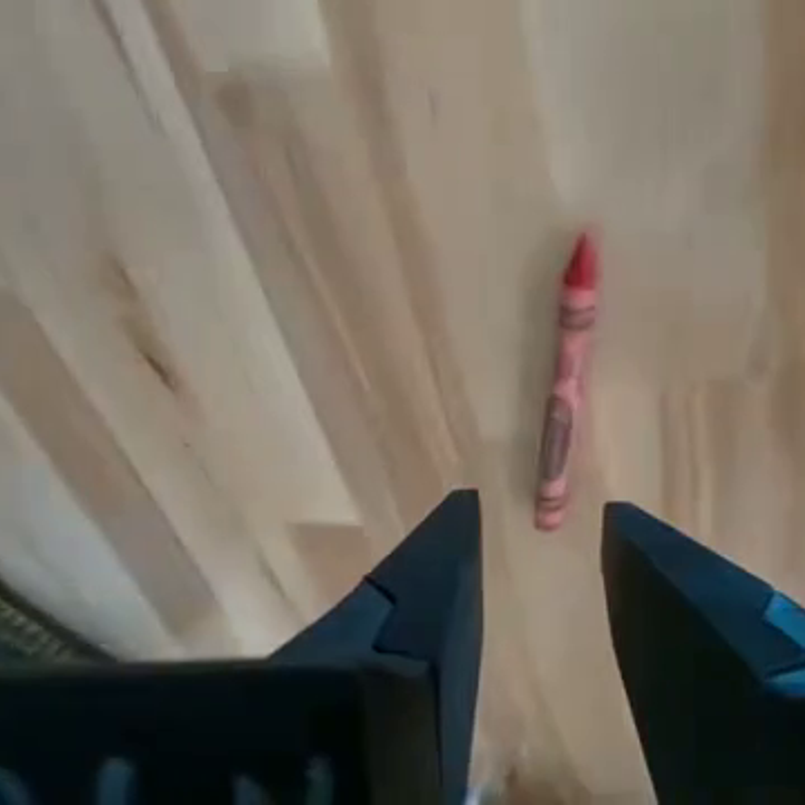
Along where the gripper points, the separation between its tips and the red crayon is 91 mm.
